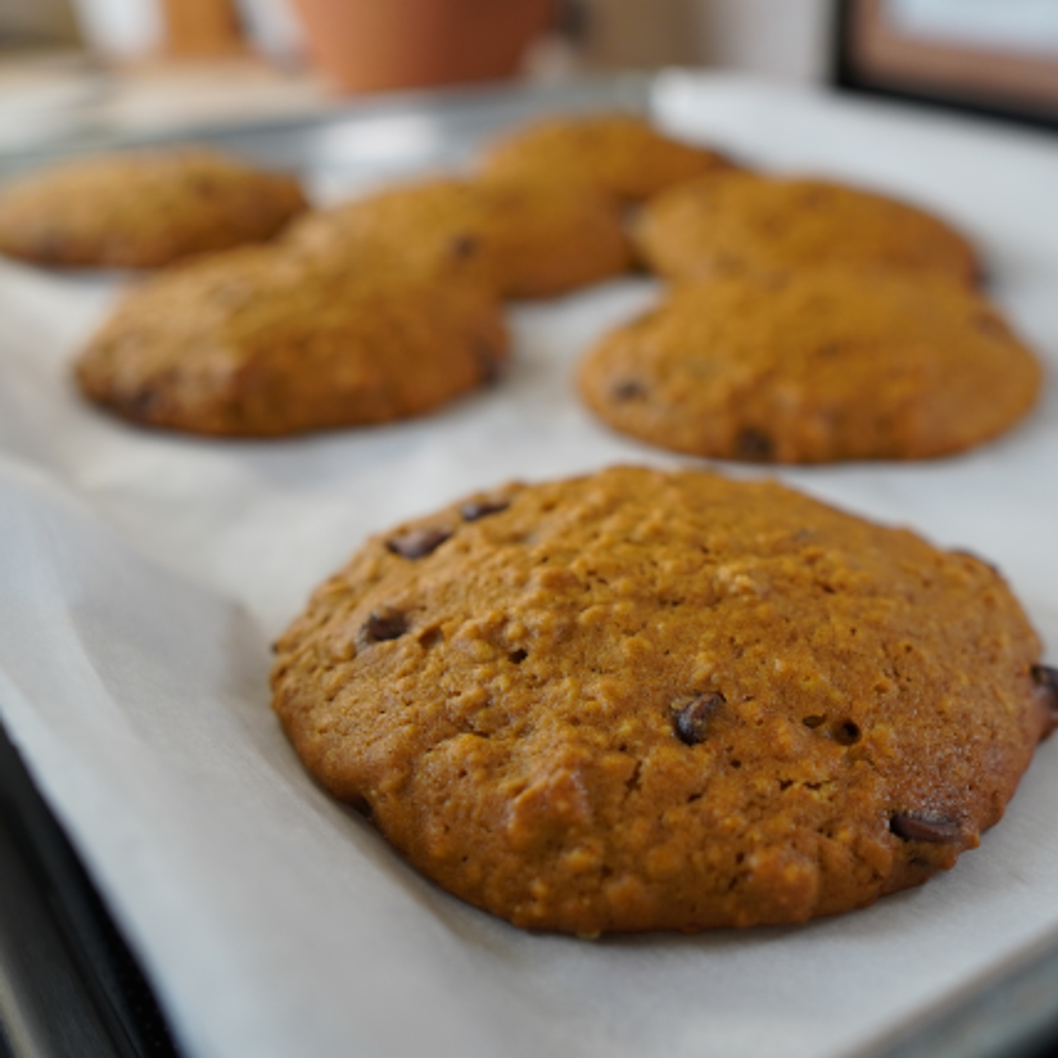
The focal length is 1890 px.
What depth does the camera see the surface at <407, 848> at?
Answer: 18.0 centimeters
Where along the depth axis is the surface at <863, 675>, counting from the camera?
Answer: 19.1 centimeters
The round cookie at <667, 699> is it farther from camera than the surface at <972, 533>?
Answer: no
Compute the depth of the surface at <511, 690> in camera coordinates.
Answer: 18.7 centimeters
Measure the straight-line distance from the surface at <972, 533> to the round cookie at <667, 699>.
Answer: 7.3 centimeters
